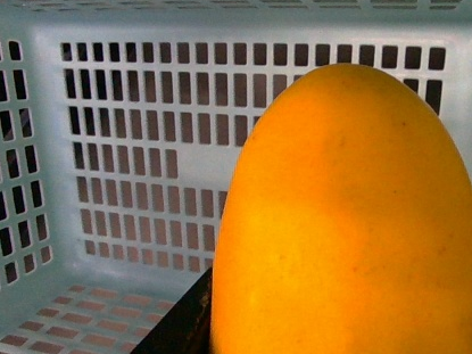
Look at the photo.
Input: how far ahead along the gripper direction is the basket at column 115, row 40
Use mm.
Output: 242 mm
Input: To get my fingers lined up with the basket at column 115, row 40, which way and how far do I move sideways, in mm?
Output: left: 131 mm
